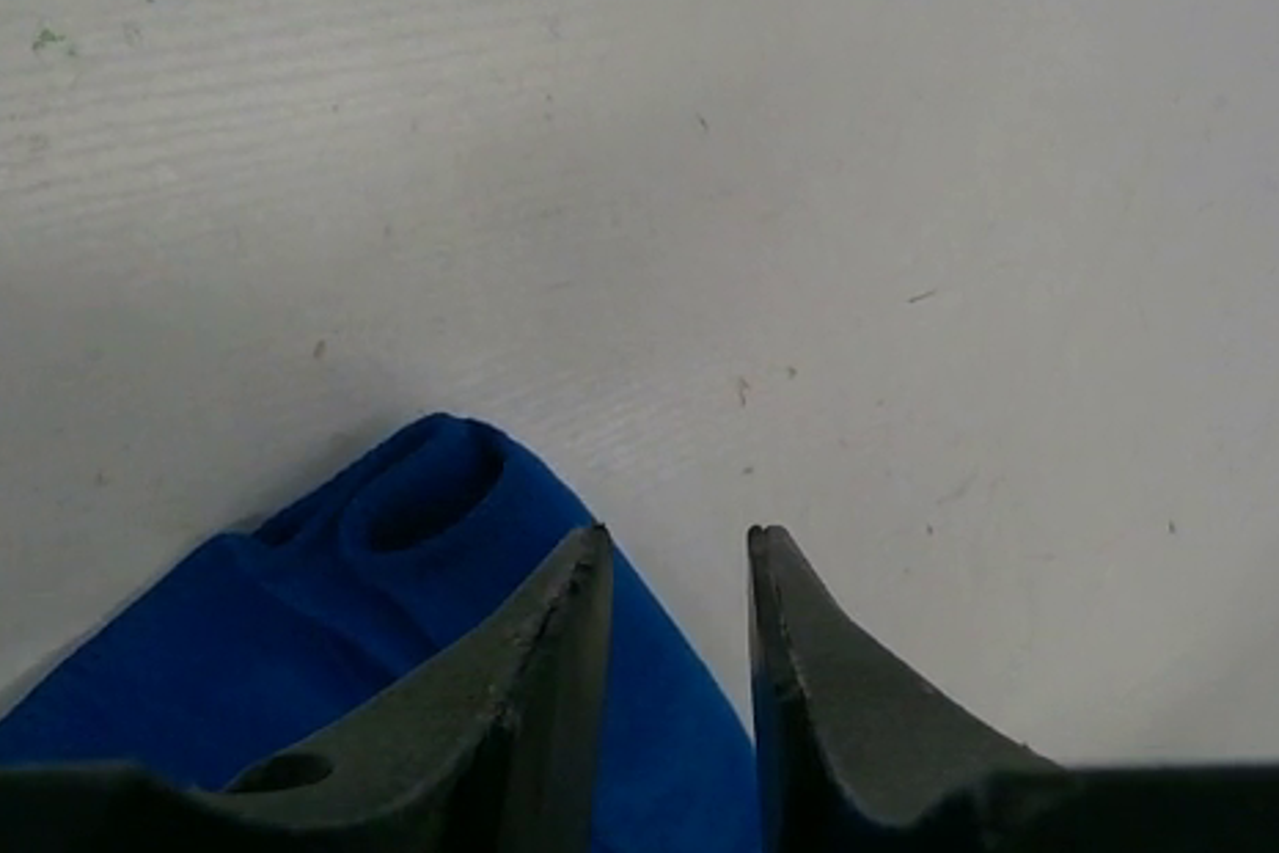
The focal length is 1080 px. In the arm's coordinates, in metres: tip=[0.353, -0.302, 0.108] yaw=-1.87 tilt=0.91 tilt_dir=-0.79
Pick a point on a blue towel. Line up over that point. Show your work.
Blue towel: pixel (287, 620)
Where the gripper would land: (495, 461)
Offset right in the picture ≈ -0.039 m
Offset up in the picture ≈ -0.028 m
Picture right, in the arm's axes = (cos(yaw), sin(yaw)) = (cos(-1.87), sin(-1.87)) = (-0.295, -0.956)
Picture up, in the arm's axes = (-sin(yaw), cos(yaw)) = (0.956, -0.295)
Move = offset right × picture right + offset up × picture up = -0.039 × (-0.295, -0.956) + (-0.028) × (0.956, -0.295) = (-0.015, 0.046) m
Target = tip + move = (0.353, -0.302) + (-0.015, 0.046) = (0.338, -0.256) m
Distance to move = √((-0.015)² + 0.046²) = 0.048 m
Lined up to begin with (within 0.02 m)? 0.048 ≥ 0.02, so no
